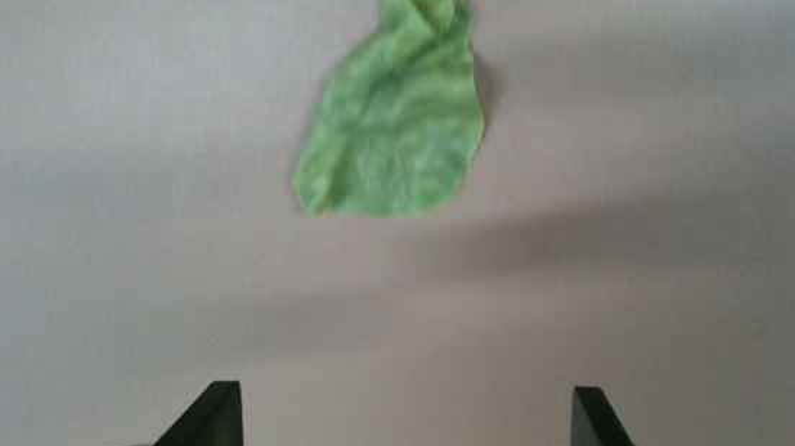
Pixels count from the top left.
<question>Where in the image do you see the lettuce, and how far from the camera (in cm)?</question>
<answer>(397, 109), 26cm</answer>
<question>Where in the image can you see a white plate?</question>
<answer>Not visible.</answer>
